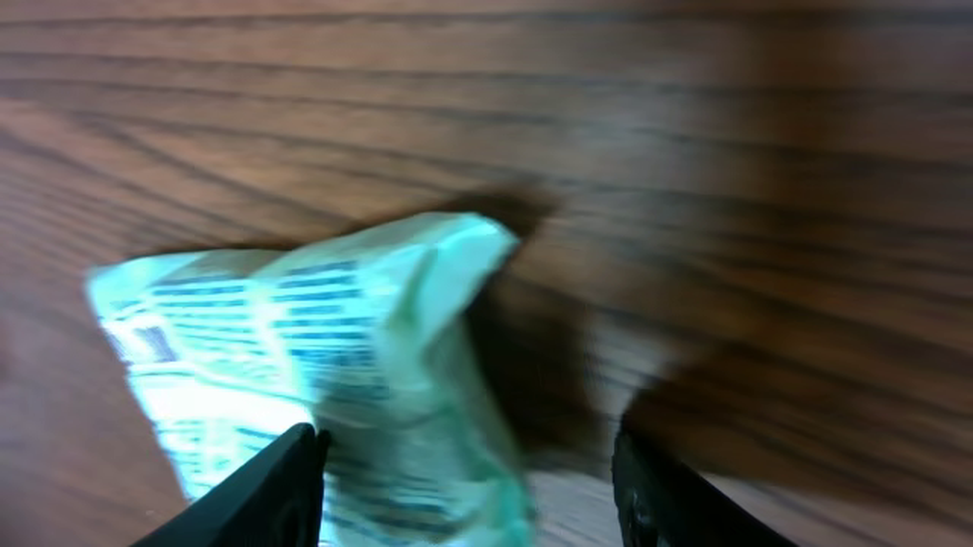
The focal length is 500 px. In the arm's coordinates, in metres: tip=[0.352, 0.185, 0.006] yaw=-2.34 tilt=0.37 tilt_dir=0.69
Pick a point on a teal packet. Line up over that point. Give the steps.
Teal packet: at (268, 339)
Where the gripper would land: (480, 452)
Gap right in the image ≈ -0.039 m
Gap up in the image ≈ 0.022 m
Image right, in the arm's axes = (cos(yaw), sin(yaw)) = (cos(-2.34), sin(-2.34)) = (-0.696, -0.718)
Image up, in the arm's axes = (-sin(yaw), cos(yaw)) = (0.718, -0.696)
Move = gap right × image right + gap up × image up = -0.039 × (-0.696, -0.718) + 0.022 × (0.718, -0.696) = (0.043, 0.013) m
Target = tip + move = (0.352, 0.185) + (0.043, 0.013) = (0.395, 0.198) m
Distance to move = √(0.043² + 0.013²) = 0.045 m
Lined up already (within 0.02 m)? 0.045 ≥ 0.02, so no
